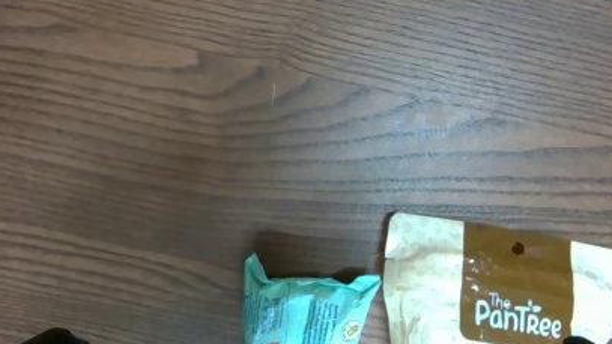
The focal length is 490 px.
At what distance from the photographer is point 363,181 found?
0.293 m

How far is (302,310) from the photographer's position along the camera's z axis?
0.265m

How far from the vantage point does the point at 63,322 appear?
0.297m

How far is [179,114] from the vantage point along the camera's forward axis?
0.292m

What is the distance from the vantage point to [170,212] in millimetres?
294

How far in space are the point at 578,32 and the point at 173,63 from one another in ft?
0.793

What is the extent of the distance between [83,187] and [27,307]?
8.2cm

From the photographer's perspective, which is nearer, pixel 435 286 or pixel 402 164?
pixel 435 286

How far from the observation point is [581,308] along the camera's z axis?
27.7cm

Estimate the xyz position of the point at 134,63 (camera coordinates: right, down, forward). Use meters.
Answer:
(-0.101, -0.063, 0.291)

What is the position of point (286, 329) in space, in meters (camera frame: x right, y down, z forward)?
(-0.011, 0.087, 0.267)

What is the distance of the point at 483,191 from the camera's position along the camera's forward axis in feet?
0.962

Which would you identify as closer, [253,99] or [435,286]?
[435,286]

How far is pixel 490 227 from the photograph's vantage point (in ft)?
0.960

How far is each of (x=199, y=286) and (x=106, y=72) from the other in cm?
13.8

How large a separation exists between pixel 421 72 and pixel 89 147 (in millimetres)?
202

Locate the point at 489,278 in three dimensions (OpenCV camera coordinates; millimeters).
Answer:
(104, 60, 272)

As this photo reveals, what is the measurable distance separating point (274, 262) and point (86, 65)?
161mm

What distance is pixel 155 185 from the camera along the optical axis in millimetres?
294

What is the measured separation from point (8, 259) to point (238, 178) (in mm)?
148
